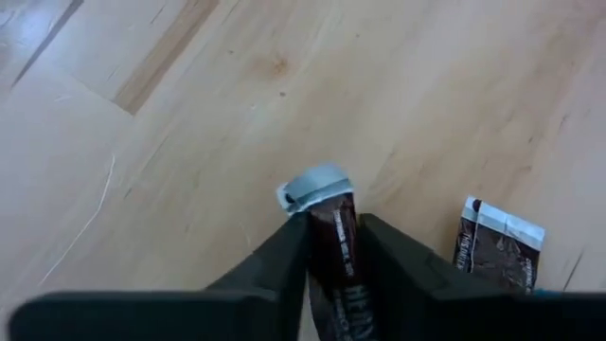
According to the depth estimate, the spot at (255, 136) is 10.6 cm from the camera.
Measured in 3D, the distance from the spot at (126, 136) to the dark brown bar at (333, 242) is 7.8 cm.
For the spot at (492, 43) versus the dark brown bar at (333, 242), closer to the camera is the dark brown bar at (333, 242).
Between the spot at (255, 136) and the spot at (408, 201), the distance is 5.7 cm.
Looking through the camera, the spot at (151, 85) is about 10.6 cm away.
